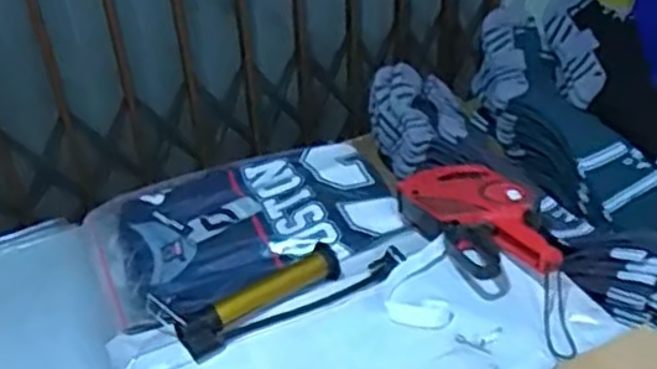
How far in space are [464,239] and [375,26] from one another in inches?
51.62

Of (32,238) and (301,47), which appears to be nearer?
(32,238)

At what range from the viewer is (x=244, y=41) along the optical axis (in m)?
1.982

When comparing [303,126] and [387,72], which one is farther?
[303,126]

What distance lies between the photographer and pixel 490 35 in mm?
1194

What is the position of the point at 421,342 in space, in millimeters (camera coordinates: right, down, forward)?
(94, 160, 803)

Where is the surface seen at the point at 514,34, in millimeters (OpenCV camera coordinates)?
(276, -224, 1190)

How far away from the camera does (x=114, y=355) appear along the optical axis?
0.807m

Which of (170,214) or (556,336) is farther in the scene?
(170,214)

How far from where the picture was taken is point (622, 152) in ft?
3.464

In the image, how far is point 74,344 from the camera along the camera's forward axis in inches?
39.04

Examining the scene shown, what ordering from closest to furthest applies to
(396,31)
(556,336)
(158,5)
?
1. (556,336)
2. (158,5)
3. (396,31)

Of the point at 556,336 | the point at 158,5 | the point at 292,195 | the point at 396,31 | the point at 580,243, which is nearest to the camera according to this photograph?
the point at 556,336

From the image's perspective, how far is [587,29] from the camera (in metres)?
1.153

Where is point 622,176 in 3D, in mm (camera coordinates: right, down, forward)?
(381, -10, 1036)

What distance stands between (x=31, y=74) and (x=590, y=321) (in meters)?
1.476

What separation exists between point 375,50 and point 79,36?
76.1cm

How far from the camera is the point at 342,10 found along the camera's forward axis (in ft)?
6.719

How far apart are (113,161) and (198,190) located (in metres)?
0.994

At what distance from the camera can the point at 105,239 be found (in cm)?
101.6

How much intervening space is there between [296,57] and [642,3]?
0.937 meters

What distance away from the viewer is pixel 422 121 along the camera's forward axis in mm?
1109

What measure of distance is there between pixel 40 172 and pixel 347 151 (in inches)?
44.78
